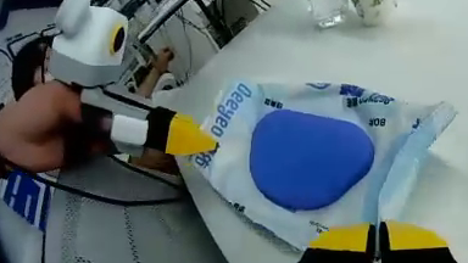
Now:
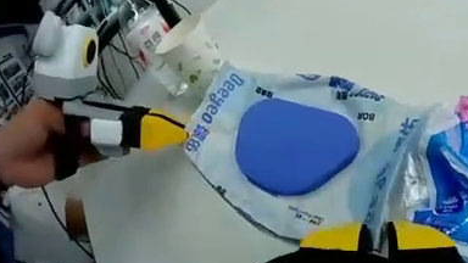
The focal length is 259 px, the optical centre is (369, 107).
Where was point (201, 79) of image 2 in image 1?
[383, 5]
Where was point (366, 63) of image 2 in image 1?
out of view
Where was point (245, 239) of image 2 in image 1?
out of view
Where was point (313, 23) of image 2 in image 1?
out of view
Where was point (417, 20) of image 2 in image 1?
out of view
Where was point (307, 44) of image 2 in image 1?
out of view
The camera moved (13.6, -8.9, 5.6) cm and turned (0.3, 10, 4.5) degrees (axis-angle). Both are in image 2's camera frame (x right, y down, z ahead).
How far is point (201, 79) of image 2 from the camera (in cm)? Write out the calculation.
Match in image 1: (383, 5)
Lens distortion: too large to triangulate
Estimated depth ≈ 23.3 cm
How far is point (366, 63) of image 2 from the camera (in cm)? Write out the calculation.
Match in image 1: out of view, so can't triangulate
Estimated depth ≈ 23.3 cm
